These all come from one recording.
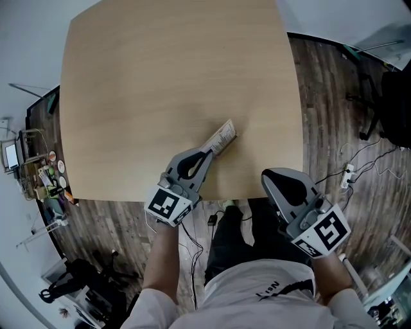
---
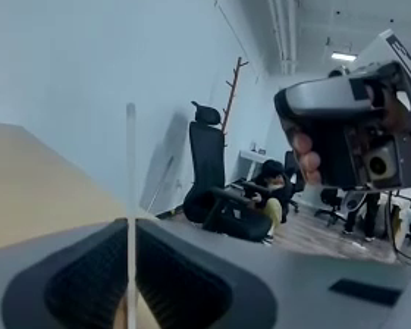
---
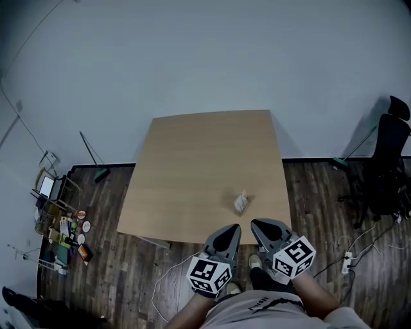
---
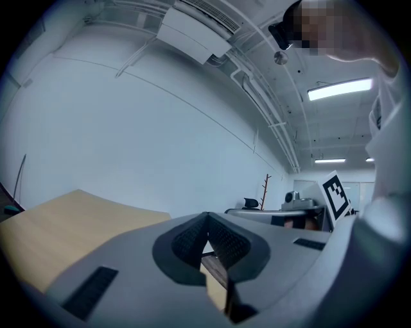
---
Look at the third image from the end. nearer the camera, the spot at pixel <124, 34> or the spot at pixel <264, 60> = the spot at pixel <124, 34>
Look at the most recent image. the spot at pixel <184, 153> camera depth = 1.082 m
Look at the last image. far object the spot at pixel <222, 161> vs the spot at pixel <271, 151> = the spot at pixel <271, 151>
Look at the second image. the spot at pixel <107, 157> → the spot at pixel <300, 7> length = 3.930 m
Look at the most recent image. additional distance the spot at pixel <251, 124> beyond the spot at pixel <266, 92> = 0.498 m
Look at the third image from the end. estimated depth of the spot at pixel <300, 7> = 3.235 m
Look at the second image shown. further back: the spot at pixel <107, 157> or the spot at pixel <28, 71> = the spot at pixel <107, 157>
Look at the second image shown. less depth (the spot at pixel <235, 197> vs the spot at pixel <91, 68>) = the spot at pixel <91, 68>
